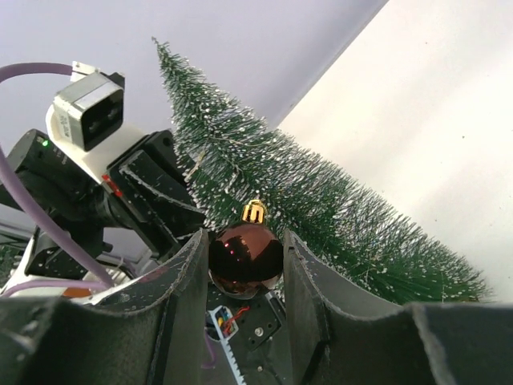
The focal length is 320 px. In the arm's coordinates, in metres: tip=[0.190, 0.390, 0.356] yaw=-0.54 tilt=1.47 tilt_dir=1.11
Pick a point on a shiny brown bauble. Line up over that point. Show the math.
Shiny brown bauble: at (244, 255)
Going straight down, the gripper lands at: (248, 237)
Offset right in the image ≈ 0.003 m
Offset up in the image ≈ -0.012 m
Image right, in the arm's axes = (cos(yaw), sin(yaw)) = (cos(-0.54), sin(-0.54)) = (0.858, -0.514)
Image up, in the arm's axes = (-sin(yaw), cos(yaw)) = (0.514, 0.858)
Move = offset right × image right + offset up × image up = 0.003 × (0.858, -0.514) + (-0.012) × (0.514, 0.858) = (-0.004, -0.012) m
Goal = tip + move = (0.190, 0.390) + (-0.004, -0.012) = (0.186, 0.378) m
Distance to move = √((-0.004)² + (-0.012)²) = 0.013 m
Already lined up (within 0.02 m)? 0.013 < 0.02, so yes
